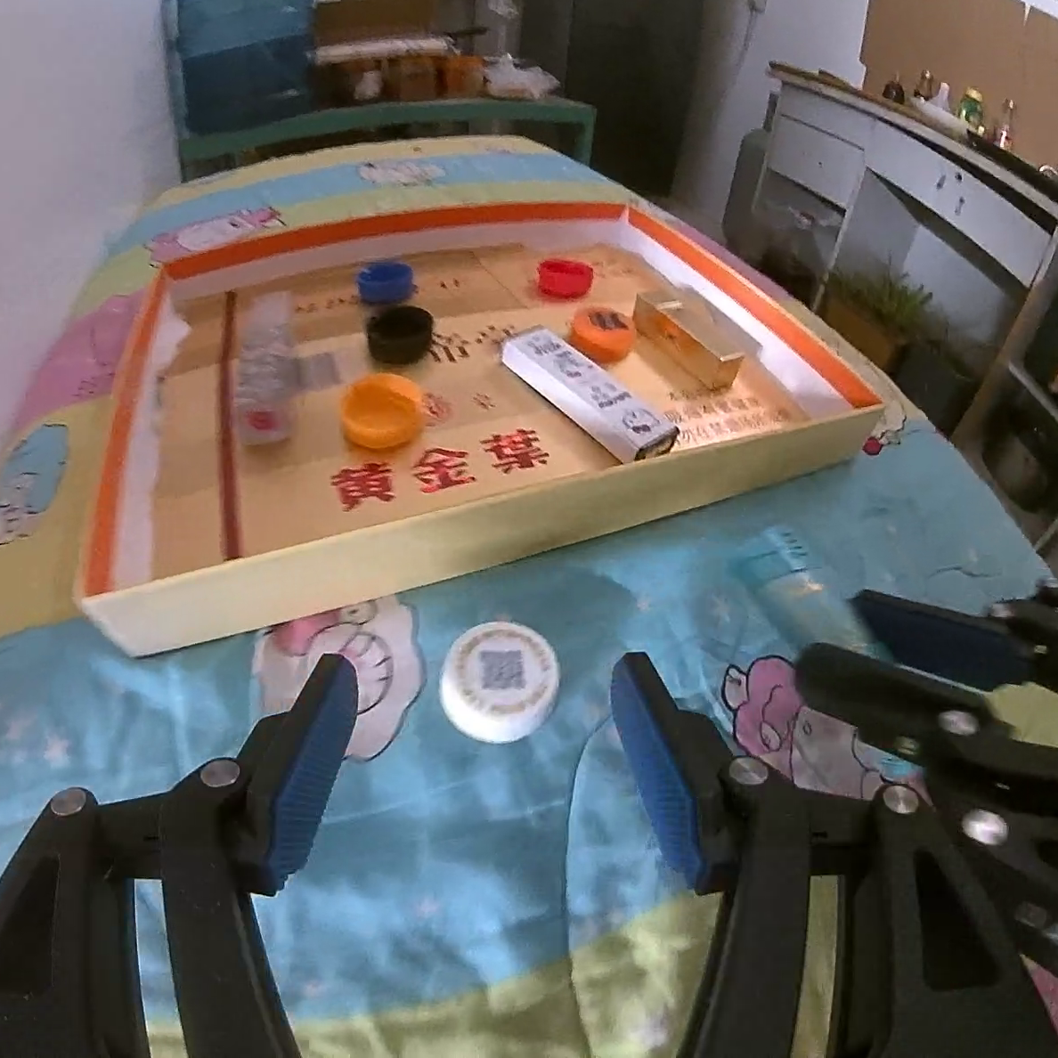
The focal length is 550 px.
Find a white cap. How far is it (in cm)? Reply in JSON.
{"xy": [500, 694], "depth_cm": 12.9}
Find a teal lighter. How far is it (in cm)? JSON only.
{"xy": [785, 582], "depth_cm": 13.0}
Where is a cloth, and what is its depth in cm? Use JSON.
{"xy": [495, 881], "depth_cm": 10.8}
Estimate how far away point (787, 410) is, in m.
0.228
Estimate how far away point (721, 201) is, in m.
1.855
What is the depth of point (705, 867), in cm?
6.0
